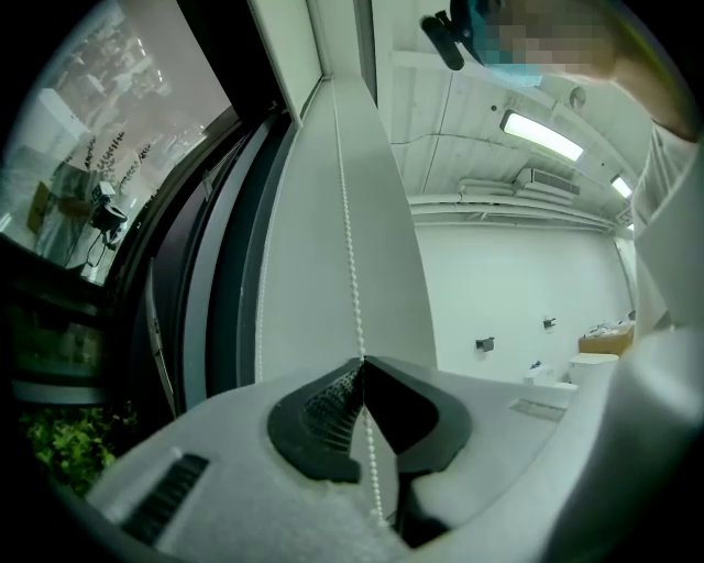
How far is the spot at pixel 366,344 from where the picture was taken? Roughly is fine. -> Roughly 0.18 m.
distance camera the spot at pixel 311,305
Roughly is fine. -> 0.20 m.
Estimate the distance that separates the spot at pixel 477,175 and the spot at pixel 345,254. Roughly is fine. -> It's about 2.20 m.
